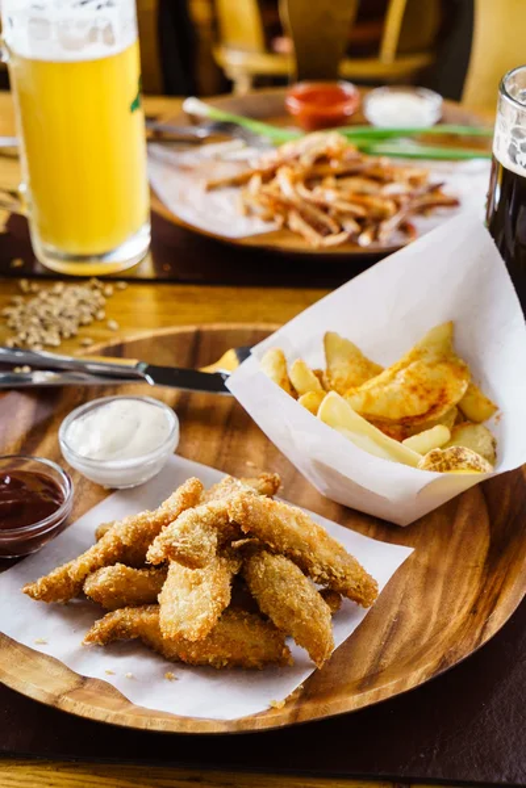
Q: Next, the distance between the wooden tray in background at pixel (278, 114) and the green onion at pixel (357, 134). Give it in centimeters. Roughly is fine. Answer in a sentence.
A: A straight line from the wooden tray in background at pixel (278, 114) to the green onion at pixel (357, 134) would be 12 centimeters long.
Q: How far apart are the potato wedge at pixel (416, 382) and the breaded chicken nugget at pixel (208, 650) in real space, point to point (centimeters)? Roughly is fine. Answer in a sentence.
A: As the crow flies, the potato wedge at pixel (416, 382) to the breaded chicken nugget at pixel (208, 650) is 20 centimeters.
Q: How far away from the viewer does the breaded chicken nugget at pixel (208, 650) sit (centimeters)? Roughly is fine. Answer in a sentence.
A: Seen from the camera, the breaded chicken nugget at pixel (208, 650) lies at a depth of 72 centimeters.
Q: What is the depth value of the green onion at pixel (357, 134) (centimeters)? Roughly is fine. Answer in a sentence.
A: The camera depth at the green onion at pixel (357, 134) is 115 centimeters.
Q: How far into the scene is point (501, 184), counting from the camera (centimeters)? Roughly is fine. Answer in a sentence.
A: The estimated depth of point (501, 184) from the camera is 87 centimeters.
Q: How far is the potato wedge at pixel (416, 382) from where the picture was taken (centimeters)? Roughly is fine. Answer in a sentence.
A: From the viewpoint of this photo, the potato wedge at pixel (416, 382) is 82 centimeters away.
Q: Give me the depth of the wooden tray in background at pixel (278, 114). Give it in centimeters. Roughly is fine. Answer in a sentence.
A: The distance from the camera to the wooden tray in background at pixel (278, 114) is 125 centimeters.
